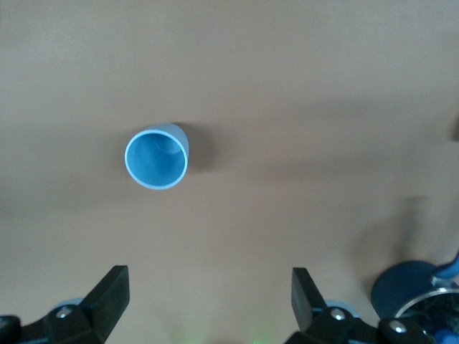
Q1. The light-blue cup: how far above or below the gripper axis, as the wrist camera sees it?
A1. up: 60 mm

Q2. Looking down from my wrist, is the light-blue cup off to my left? Answer yes or no.
A2. yes

Q3. How far ahead of the fingertips is the light-blue cup, measured along the gripper's pointing direction?
A3. 295 mm

